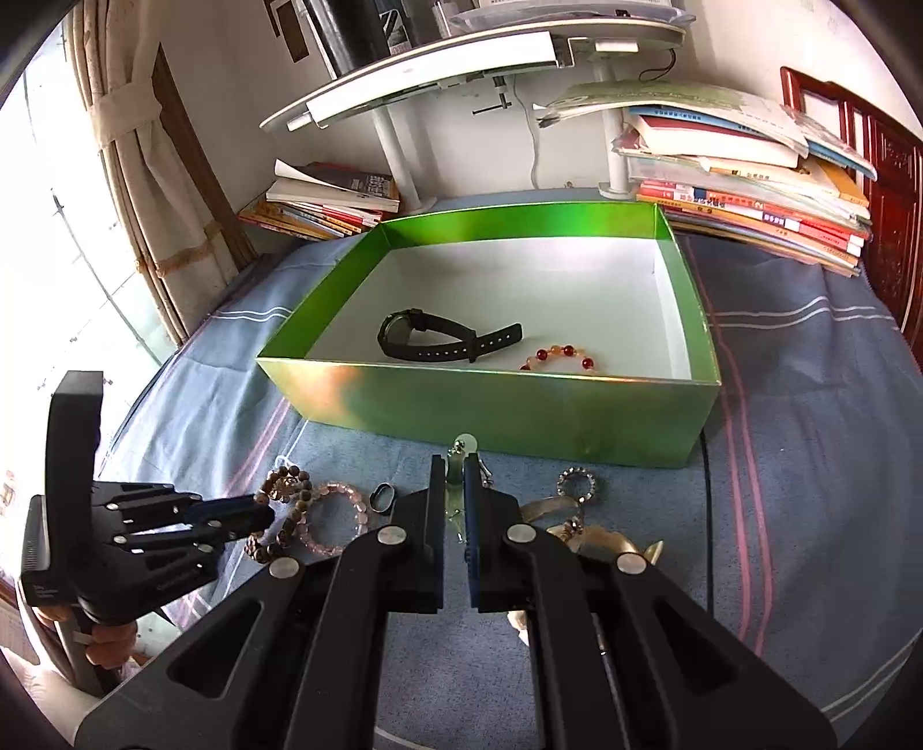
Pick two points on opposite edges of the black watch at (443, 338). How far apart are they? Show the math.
Actual span ≈ 9.9 cm
Edges: (380, 330), (503, 347)
Span in the image = √((503 − 380)² + (347 − 330)²) = 124 px
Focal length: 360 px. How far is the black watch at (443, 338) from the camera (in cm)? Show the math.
Distance = focal length × actual span / span in the image = 360 × 9.9 / 124 = 28.7 cm
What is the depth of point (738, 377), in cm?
19.1
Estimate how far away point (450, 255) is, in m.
0.348
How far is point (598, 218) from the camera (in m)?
0.269
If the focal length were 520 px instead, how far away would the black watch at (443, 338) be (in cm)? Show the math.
Distance = focal length × actual span / span in the image = 520 × 9.9 / 124 = 41.5 cm
